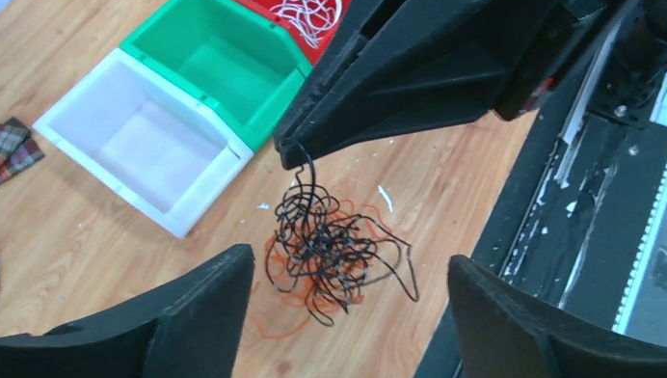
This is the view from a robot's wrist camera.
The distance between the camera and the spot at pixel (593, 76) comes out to 0.508 metres.
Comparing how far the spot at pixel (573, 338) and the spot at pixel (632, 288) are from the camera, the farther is the spot at pixel (632, 288).
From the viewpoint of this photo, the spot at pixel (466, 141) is 0.489 metres away.
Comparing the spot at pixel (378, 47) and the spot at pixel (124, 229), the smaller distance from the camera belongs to the spot at pixel (378, 47).
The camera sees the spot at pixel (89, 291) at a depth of 0.444 metres.
